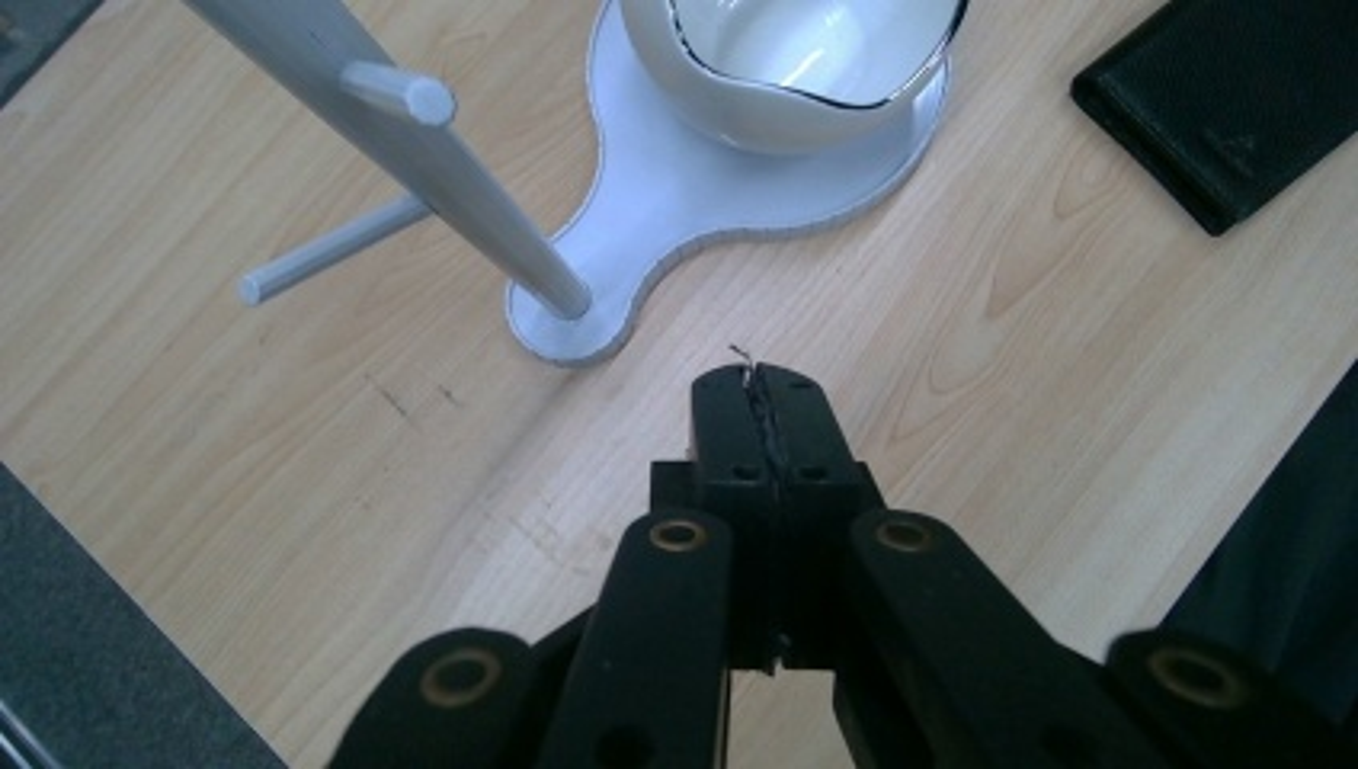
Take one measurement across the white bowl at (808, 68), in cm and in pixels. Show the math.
Actual size ≈ 10.0 cm
Opposite edges: (654, 76), (927, 76)
Apparent size = 927 - 654 = 273 px
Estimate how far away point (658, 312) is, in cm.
31.7
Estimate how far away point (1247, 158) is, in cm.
29.0
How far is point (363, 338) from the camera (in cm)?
32.7
